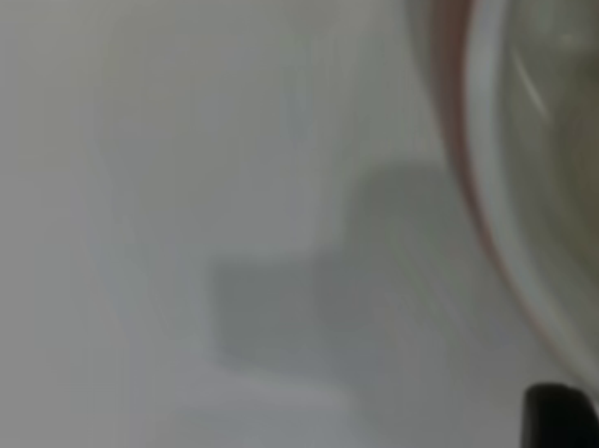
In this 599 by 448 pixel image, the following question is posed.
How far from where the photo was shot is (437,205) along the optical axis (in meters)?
0.190

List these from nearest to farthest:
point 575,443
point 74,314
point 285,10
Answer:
point 575,443 < point 285,10 < point 74,314

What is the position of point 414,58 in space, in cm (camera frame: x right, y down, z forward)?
(2.1, -3.1, 18.3)

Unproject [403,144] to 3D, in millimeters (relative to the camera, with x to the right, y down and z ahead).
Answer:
(19, -15, 187)

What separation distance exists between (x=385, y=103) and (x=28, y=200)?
0.074 metres

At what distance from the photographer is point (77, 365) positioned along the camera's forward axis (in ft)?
0.706

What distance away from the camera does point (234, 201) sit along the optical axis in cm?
19.7

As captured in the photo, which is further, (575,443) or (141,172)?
(141,172)

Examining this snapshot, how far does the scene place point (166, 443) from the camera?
0.218 meters

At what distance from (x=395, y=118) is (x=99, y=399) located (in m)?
0.088

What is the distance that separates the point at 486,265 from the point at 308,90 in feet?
0.160

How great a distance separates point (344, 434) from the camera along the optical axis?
20.9 centimetres

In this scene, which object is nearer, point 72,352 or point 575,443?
point 575,443

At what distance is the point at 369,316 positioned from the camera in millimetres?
200

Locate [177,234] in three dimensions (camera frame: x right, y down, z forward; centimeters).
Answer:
(-2.4, 0.2, 20.1)

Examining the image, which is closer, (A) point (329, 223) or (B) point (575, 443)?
(B) point (575, 443)

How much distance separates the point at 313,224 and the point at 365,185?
0.013 meters

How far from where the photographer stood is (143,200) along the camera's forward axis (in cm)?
20.0

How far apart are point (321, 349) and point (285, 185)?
3.5 centimetres

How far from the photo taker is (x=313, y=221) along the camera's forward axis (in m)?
0.195

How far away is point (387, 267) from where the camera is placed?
19.6cm

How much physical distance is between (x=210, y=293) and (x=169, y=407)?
0.028 metres

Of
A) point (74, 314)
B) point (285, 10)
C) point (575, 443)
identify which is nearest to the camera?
point (575, 443)
